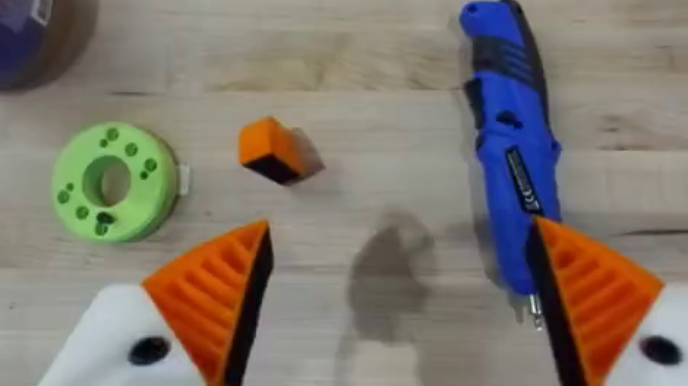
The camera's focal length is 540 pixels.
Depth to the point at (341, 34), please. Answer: 414 mm
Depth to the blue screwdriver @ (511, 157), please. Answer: 340 mm
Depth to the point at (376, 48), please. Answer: 408 mm
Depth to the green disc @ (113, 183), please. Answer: 423 mm
